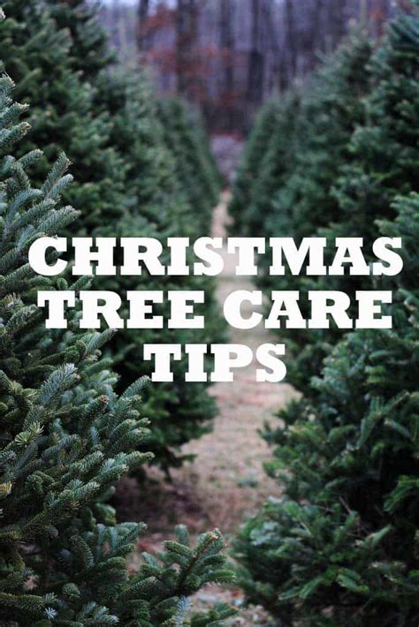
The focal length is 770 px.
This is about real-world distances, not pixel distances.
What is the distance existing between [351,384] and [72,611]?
1.74 m

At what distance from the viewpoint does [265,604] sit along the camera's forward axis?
3713 millimetres

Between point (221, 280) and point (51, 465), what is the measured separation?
14.2 m

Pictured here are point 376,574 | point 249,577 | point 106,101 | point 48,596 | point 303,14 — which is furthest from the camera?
point 303,14

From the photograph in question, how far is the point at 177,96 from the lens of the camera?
81.4ft

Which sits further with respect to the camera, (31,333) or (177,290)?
(177,290)

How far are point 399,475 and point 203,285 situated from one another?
3.06 metres

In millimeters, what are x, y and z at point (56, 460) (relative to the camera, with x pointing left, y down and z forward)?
(448, 430, 2250)

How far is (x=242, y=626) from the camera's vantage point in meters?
4.16

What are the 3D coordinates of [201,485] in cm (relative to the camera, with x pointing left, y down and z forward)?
(7, 141, 631)

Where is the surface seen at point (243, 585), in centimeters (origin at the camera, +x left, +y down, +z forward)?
(-16, 132, 373)

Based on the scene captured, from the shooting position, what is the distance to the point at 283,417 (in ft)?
15.3

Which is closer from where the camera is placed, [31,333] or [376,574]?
[31,333]

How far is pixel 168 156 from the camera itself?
10188 mm

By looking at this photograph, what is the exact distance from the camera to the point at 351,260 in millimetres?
4598

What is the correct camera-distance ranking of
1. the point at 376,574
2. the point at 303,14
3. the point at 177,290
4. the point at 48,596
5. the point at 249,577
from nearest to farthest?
the point at 48,596
the point at 376,574
the point at 249,577
the point at 177,290
the point at 303,14

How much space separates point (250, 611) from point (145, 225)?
2.58 m

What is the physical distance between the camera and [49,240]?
2.46 meters

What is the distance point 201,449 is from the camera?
722 centimetres

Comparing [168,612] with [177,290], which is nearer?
[168,612]

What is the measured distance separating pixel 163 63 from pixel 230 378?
120 ft

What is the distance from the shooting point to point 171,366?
4836mm

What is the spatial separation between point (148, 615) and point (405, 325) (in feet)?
5.68
